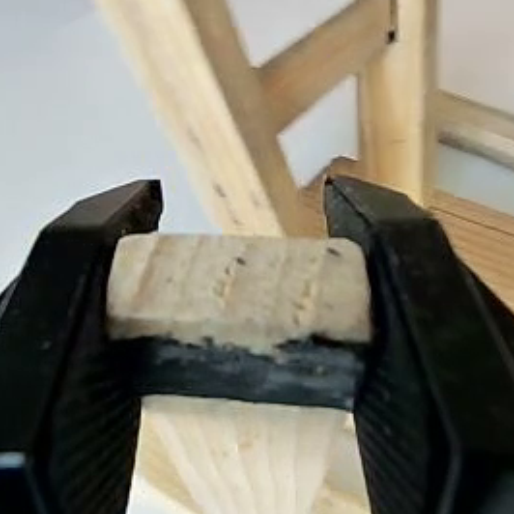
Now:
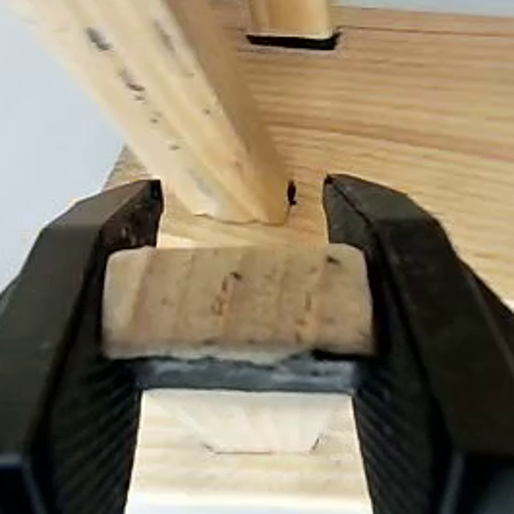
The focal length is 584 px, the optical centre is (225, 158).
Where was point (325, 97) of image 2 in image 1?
hidden
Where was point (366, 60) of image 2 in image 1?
hidden
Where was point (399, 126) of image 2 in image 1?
hidden
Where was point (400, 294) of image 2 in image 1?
on the gripper
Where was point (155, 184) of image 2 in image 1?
on the gripper
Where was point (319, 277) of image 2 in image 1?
on the gripper
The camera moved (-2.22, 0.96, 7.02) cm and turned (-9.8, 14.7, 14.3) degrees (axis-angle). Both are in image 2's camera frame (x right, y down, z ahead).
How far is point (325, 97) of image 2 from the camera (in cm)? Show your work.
In image 1: hidden, so can't triangulate
Estimated depth ≈ 20.2 cm
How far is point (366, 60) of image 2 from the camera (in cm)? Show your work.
In image 1: hidden, so can't triangulate
Estimated depth ≈ 21.2 cm
